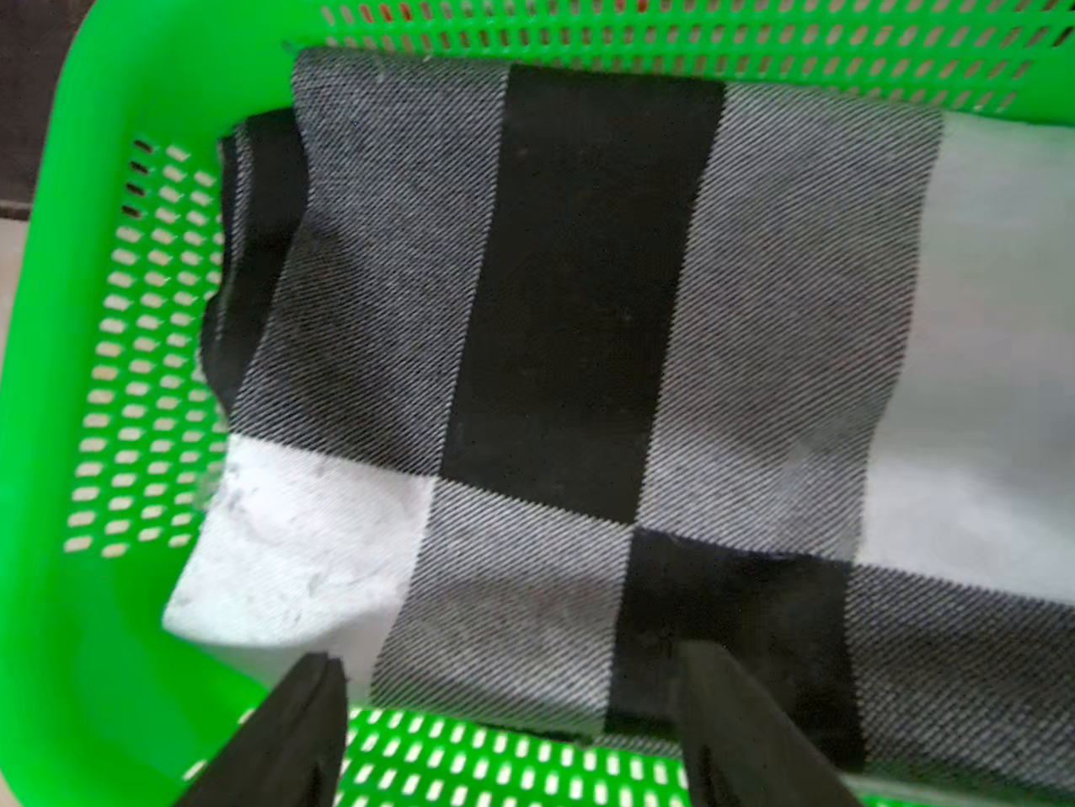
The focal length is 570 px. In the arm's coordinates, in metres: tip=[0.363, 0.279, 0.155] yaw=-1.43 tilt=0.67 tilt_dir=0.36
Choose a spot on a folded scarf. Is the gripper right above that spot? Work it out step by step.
Folded scarf: at (653, 364)
Going straight down, the gripper lands at: (552, 593)
Offset right in the image ≈ 0.037 m
Offset up in the image ≈ 0.076 m
Image right, in the arm's axes = (cos(yaw), sin(yaw)) = (cos(-1.43), sin(-1.43)) = (0.140, -0.990)
Image up, in the arm's axes = (-sin(yaw), cos(yaw)) = (0.990, 0.140)
Move = offset right × image right + offset up × image up = 0.037 × (0.140, -0.990) + 0.076 × (0.990, 0.140) = (0.080, -0.026) m
Target = tip + move = (0.363, 0.279) + (0.080, -0.026) = (0.443, 0.253) m
Distance to move = √(0.080² + (-0.026)²) = 0.084 m
Lined up (within 0.02 m)? 0.084 ≥ 0.02, so no
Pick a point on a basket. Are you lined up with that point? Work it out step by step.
Basket: at (57, 312)
Going straight down, the gripper lands at: (552, 593)
Offset right in the image ≈ -0.150 m
Offset up in the image ≈ 0.082 m
Image right, in the arm's axes = (cos(yaw), sin(yaw)) = (cos(-1.43), sin(-1.43)) = (0.140, -0.990)
Image up, in the arm's axes = (-sin(yaw), cos(yaw)) = (0.990, 0.140)
Move = offset right × image right + offset up × image up = -0.150 × (0.140, -0.990) + 0.082 × (0.990, 0.140) = (0.060, 0.160) m
Target = tip + move = (0.363, 0.279) + (0.060, 0.160) = (0.423, 0.439) m
Distance to move = √(0.060² + 0.160²) = 0.171 m
Lined up (within 0.02 m)? 0.171 ≥ 0.02, so no
